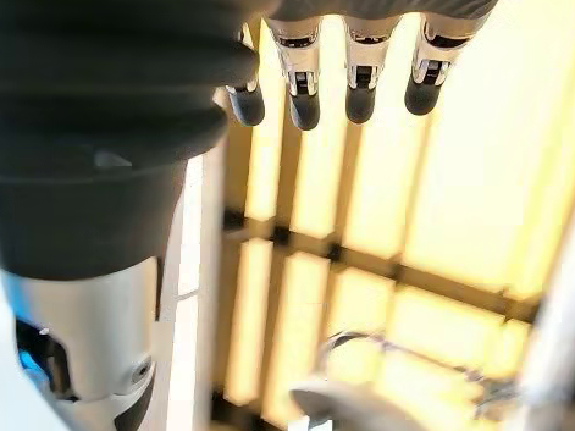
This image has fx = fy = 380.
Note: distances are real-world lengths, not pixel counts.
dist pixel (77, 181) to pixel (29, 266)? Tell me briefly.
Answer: ~1.8 cm
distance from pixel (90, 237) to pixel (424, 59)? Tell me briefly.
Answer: 12.6 cm
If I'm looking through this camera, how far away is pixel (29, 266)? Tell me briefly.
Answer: Close to 6.4 cm.
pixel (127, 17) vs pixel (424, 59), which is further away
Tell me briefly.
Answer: Pixel (424, 59), I'd say.
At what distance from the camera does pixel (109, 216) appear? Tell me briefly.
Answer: About 6.2 cm.
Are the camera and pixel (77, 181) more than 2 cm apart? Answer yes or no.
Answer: yes
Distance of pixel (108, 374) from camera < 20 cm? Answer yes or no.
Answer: yes
